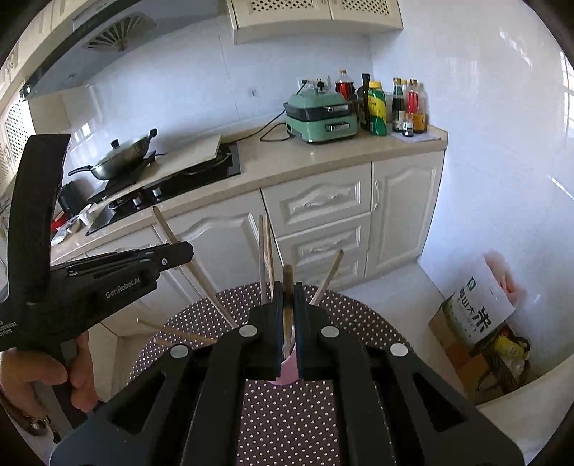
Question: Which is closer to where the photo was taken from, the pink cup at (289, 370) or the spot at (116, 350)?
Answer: The pink cup at (289, 370).

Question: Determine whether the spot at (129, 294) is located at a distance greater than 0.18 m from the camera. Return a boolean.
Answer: False

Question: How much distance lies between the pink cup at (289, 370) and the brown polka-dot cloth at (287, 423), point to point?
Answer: 0.101 m.

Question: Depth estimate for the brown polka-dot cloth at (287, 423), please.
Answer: 0.236 m.

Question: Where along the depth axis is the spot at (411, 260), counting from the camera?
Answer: 1.214 m.

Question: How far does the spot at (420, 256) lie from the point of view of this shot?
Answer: 1.153 m.

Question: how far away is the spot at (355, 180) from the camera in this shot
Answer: 0.743 m.

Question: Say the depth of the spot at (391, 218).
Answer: 0.902 m.

